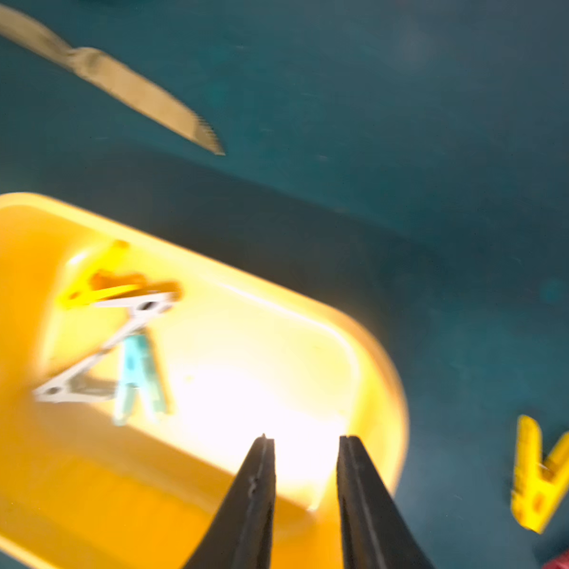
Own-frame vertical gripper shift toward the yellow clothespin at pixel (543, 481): down
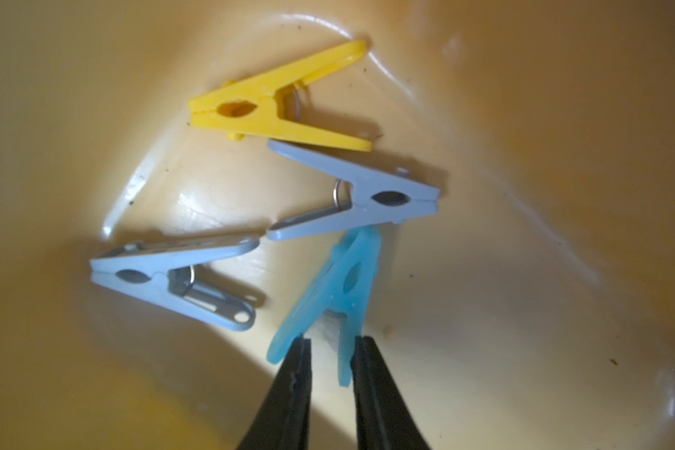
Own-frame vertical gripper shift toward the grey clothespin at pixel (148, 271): up
